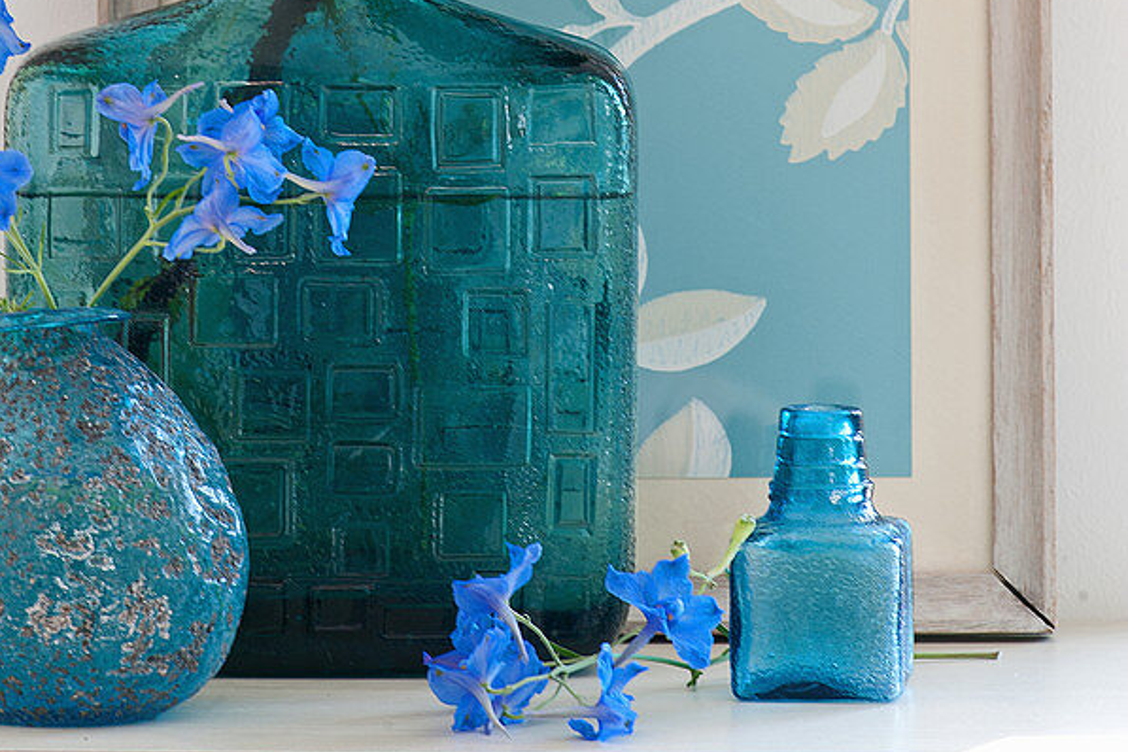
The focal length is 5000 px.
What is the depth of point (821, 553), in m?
1.781
